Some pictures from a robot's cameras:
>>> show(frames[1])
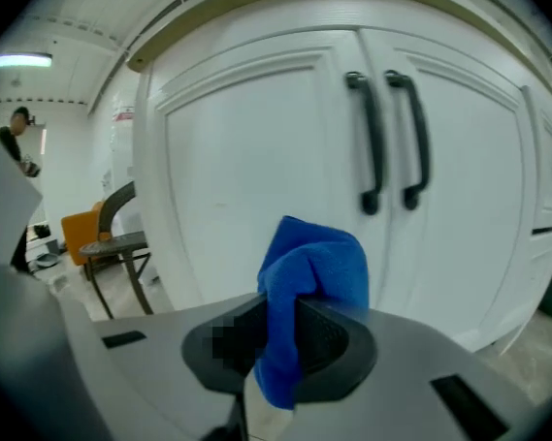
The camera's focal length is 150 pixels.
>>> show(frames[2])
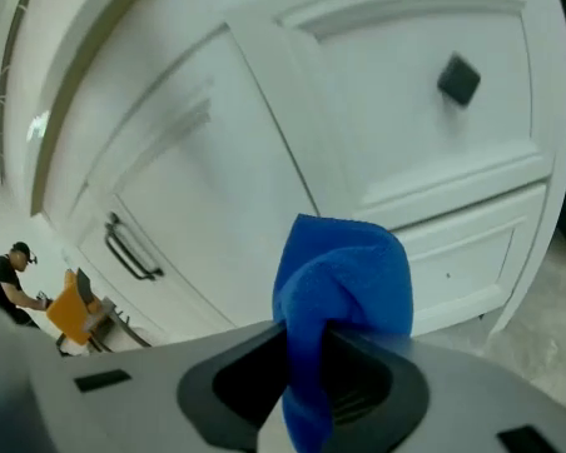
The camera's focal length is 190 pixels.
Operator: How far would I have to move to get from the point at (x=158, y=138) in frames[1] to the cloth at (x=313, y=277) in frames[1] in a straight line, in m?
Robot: 0.25 m
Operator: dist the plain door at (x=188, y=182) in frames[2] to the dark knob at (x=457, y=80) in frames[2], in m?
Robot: 0.25 m
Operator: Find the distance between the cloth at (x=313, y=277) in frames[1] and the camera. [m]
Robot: 0.09 m
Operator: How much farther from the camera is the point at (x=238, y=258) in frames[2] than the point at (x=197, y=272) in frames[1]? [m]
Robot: 0.05 m
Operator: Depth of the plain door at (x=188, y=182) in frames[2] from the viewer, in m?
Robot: 0.19 m
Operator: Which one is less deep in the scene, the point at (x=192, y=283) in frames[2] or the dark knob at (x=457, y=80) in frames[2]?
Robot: The dark knob at (x=457, y=80) in frames[2]
